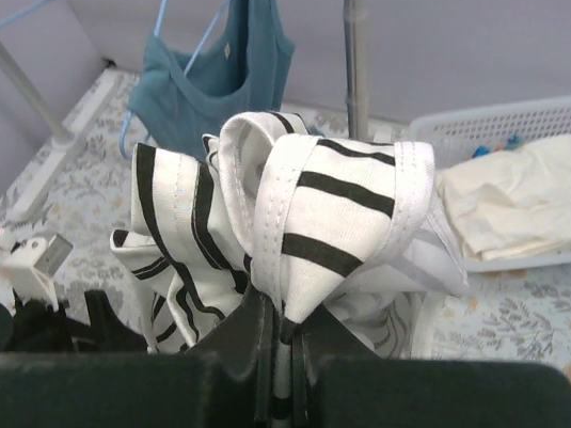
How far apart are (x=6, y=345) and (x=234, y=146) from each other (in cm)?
30.3

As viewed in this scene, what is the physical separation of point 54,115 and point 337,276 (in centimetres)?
82.4

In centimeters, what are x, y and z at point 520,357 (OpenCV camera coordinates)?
(31.9, 19.4, 55.5)

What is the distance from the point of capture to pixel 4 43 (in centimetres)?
76.9

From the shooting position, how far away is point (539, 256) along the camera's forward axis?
53.2 centimetres

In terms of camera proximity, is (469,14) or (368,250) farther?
(469,14)

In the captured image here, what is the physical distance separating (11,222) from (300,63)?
1.983 feet

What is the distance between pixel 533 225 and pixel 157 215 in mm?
604

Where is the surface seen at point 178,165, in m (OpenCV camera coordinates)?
(-0.031, -0.014, 0.125)

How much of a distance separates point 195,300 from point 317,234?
0.200ft

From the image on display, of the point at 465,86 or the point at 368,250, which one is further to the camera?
the point at 465,86

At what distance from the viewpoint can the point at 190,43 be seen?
2.783 feet

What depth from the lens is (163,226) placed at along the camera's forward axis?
0.418ft

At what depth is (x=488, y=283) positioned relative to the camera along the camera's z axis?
613mm

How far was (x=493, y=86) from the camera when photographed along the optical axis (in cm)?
69.2

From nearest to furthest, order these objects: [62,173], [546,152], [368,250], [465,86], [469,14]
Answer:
1. [368,250]
2. [469,14]
3. [546,152]
4. [465,86]
5. [62,173]

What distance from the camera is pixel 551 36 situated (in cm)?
59.8

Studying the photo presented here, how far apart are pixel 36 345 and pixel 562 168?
2.410ft

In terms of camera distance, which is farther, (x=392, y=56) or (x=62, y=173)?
(x=62, y=173)

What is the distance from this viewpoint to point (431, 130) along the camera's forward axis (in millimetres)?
662

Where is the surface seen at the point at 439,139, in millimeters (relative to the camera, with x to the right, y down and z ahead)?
(248, -120, 677)

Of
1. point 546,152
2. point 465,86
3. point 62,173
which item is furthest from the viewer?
point 62,173

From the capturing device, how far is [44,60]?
852 mm
